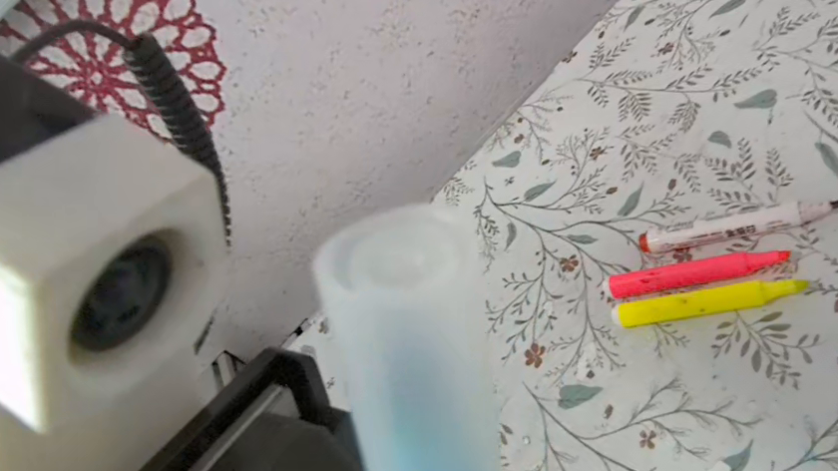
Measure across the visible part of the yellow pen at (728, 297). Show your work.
True span ≈ 12.0 cm
Endpoints: (615, 317), (809, 284)
Apparent span = √((809 − 615)² + (317 − 284)²) = 197 px
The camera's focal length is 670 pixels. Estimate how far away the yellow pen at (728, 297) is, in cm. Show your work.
Distance = focal length × true span ÷ apparent span = 670 × 12.0 ÷ 197 = 40.8 cm
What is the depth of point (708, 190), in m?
0.490
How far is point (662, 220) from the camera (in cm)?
49.9
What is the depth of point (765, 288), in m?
0.412
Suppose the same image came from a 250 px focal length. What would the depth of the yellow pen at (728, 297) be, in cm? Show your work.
Distance = focal length × true span ÷ apparent span = 250 × 12.0 ÷ 197 = 15.2 cm
